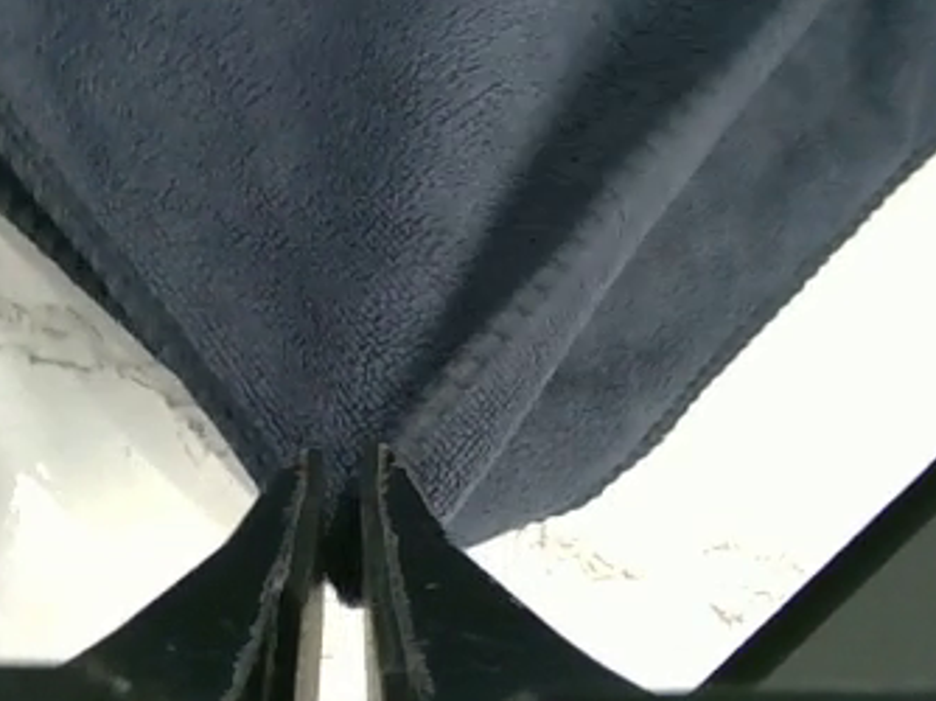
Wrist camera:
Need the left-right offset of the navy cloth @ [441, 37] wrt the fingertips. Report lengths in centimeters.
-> 1.8 cm to the right
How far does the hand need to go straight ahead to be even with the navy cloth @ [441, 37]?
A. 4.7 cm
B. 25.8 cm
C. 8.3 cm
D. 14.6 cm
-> C
